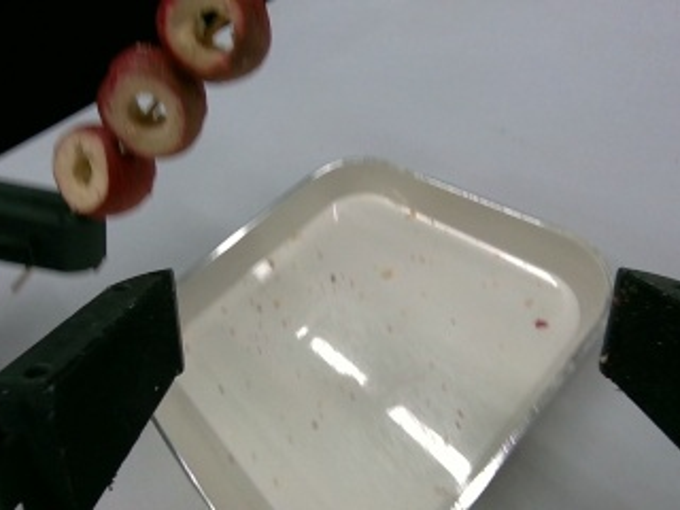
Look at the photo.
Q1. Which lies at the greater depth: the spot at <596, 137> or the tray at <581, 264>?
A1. the spot at <596, 137>

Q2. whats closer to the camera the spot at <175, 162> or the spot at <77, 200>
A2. the spot at <77, 200>

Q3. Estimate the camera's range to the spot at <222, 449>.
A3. 0.167 meters

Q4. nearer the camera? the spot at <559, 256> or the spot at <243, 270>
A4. the spot at <559, 256>

